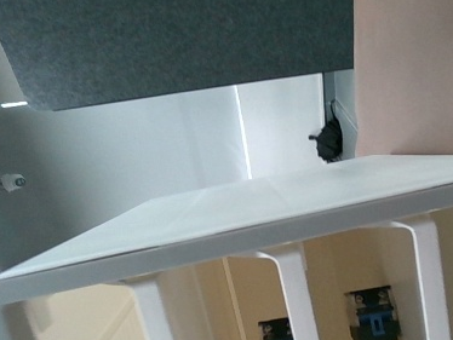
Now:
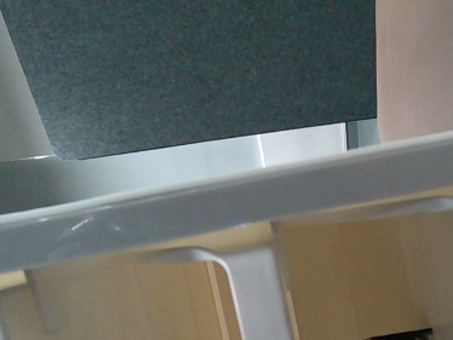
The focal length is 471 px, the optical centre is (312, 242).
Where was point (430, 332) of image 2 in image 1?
[389, 288]
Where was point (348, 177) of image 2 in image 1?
[341, 217]
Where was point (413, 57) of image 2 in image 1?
[385, 59]
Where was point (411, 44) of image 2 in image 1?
[383, 47]
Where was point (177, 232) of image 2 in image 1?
[254, 247]
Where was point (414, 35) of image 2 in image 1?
[386, 41]
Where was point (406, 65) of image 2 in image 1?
[379, 63]
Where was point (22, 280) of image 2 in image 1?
[163, 269]
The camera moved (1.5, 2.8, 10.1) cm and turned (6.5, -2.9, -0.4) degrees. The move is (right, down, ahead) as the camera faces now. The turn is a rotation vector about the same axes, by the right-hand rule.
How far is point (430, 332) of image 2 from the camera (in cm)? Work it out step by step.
In image 1: (389, 288)
Lens distortion: small
Corrected for the turn = (389, 288) rotated by (-6.5, 2.9, 0.4) degrees = (415, 344)
Parallax in x = 415 − 430 = -15 px
Pixels from centre = 415 − 312 = 103 px
Depth = (focal length × move right − pixels from centre × move ahead) / parallax = (471 × 1.5 − 103 × 10.1) / (-15) = (706.5 − 1040.3) / (-15) = -333.8 / (-15) = 22.3 cm
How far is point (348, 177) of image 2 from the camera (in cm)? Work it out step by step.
In image 1: (341, 217)
Lens distortion: small
Corrected for the turn = (341, 217) rotated by (-6.5, 2.9, 0.4) degrees = (365, 271)
Parallax in y = 271 − 177 = 94 px
Pixels from centre = 271 − 242 = 29 px
Depth = (focal length × move down − pixels from centre × move ahead) / parallax = (471 × 2.8 − 29 × 10.1) / 94 = (1318.8 − 292.9) / 94 = 1025.9 / 94 = 10.9 cm
